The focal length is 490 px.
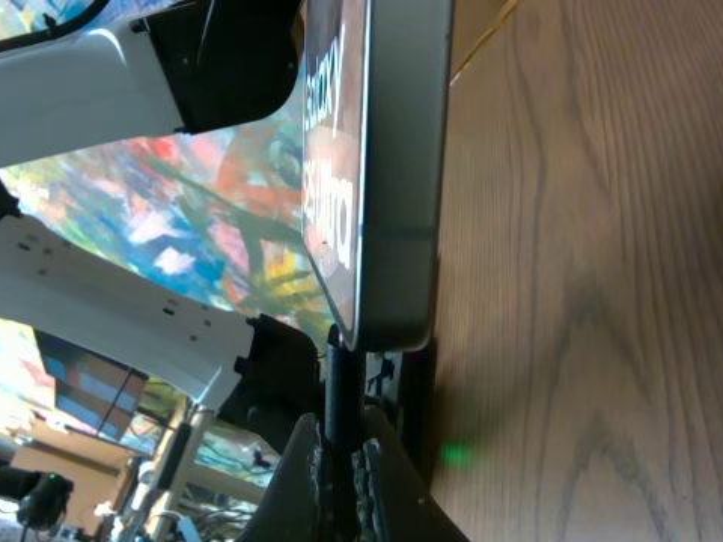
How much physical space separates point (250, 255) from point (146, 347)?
91.7cm

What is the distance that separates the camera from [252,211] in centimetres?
111.6

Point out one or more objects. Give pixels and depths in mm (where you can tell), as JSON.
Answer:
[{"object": "plug", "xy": [335, 375]}, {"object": "phone", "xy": [375, 166], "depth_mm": 48}]

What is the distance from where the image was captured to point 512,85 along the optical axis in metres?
0.57

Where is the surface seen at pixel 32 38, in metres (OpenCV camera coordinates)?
(-0.168, -0.119, 0.235)

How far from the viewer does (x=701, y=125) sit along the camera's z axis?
0.31 m

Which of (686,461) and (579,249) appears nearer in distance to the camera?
(686,461)

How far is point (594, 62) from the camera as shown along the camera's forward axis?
43.8 cm

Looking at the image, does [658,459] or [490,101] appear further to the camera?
[490,101]

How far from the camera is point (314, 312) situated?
1.39 meters

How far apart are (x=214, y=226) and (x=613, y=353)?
1033 mm

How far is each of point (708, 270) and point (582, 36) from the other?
310 mm

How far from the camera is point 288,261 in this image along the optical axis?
123.2 cm

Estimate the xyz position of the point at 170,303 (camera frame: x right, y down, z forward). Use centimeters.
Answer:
(-14.5, 2.5, 36.3)

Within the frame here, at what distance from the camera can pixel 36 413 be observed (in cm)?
276.9

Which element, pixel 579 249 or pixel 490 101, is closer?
pixel 579 249

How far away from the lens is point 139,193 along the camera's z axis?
1126 millimetres

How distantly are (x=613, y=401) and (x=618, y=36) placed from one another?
315 millimetres
